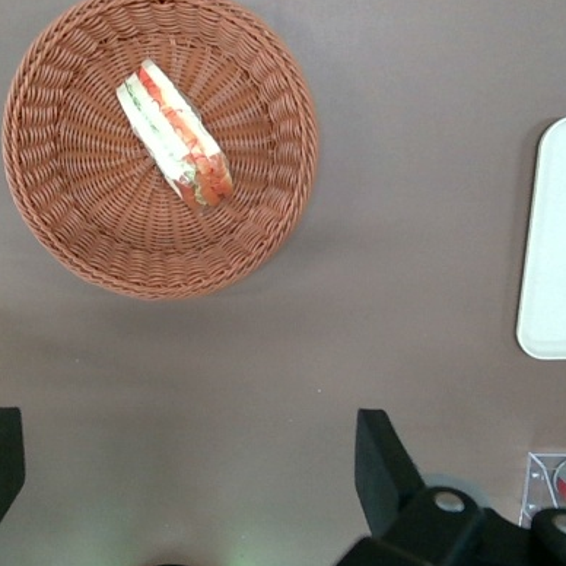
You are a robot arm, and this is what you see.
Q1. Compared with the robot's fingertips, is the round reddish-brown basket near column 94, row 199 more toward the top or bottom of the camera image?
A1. The round reddish-brown basket near column 94, row 199 is closer to the top edge than the robot's fingertips.

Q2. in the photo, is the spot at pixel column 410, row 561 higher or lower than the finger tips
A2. In the photo, the spot at pixel column 410, row 561 appears lower than the finger tips.

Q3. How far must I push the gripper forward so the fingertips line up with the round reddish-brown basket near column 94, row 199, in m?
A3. The round reddish-brown basket near column 94, row 199: 0.428m.

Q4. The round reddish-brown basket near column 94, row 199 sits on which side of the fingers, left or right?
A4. That's left.

